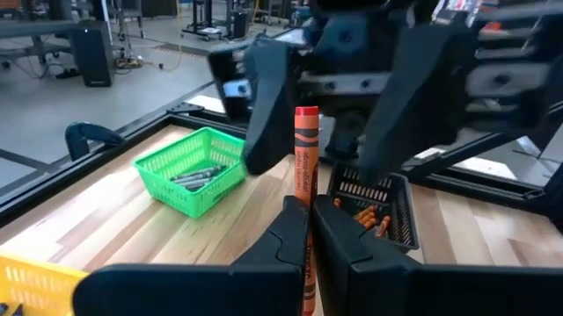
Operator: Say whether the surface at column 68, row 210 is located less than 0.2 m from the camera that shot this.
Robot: no
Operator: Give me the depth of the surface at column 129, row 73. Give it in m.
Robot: 3.461
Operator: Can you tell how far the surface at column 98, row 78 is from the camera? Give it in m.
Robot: 2.982
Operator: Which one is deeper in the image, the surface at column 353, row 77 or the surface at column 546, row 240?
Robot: surface at column 546, row 240
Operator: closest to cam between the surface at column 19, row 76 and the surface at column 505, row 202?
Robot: surface at column 505, row 202
